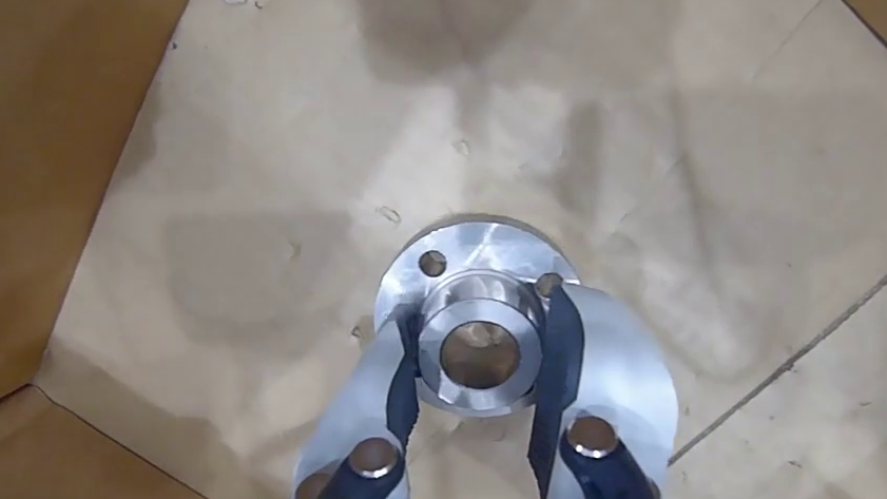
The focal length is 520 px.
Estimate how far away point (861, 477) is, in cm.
15.7
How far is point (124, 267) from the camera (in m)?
0.14
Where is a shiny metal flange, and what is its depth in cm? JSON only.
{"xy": [475, 337], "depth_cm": 13.6}
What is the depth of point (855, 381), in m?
0.15
